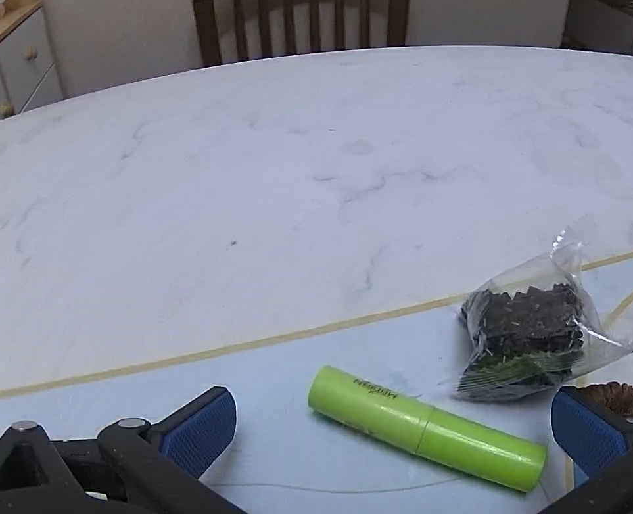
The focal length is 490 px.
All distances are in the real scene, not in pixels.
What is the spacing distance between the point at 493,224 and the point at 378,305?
0.081 meters

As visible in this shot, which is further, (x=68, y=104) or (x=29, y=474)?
(x=68, y=104)

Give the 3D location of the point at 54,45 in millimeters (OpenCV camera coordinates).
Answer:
(-584, -454, 891)

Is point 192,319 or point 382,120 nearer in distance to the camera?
point 192,319

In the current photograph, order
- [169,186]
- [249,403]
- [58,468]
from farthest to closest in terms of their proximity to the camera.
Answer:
1. [169,186]
2. [249,403]
3. [58,468]

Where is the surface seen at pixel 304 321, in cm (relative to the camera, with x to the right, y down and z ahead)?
(-0.5, 2.6, 20.1)

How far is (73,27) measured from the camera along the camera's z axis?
34.63 inches

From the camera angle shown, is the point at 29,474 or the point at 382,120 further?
the point at 382,120

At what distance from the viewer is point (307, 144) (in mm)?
303

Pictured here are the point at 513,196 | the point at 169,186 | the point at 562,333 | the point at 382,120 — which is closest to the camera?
the point at 562,333

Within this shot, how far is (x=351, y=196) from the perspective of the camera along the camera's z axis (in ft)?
0.860

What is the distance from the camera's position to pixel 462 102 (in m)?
0.342

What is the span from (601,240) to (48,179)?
1.132 feet

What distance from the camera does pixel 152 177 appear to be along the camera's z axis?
28.9 centimetres

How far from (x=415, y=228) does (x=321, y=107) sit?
14.6 cm

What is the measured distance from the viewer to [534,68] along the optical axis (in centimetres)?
39.9

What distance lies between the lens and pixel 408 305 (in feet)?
0.671

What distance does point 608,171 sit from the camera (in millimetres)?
273

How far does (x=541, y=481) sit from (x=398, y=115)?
0.257m

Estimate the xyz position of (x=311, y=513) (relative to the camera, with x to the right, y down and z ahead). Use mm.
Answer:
(-4, 81, 143)

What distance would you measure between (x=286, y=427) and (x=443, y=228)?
5.01 inches

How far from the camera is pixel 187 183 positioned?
0.281 meters
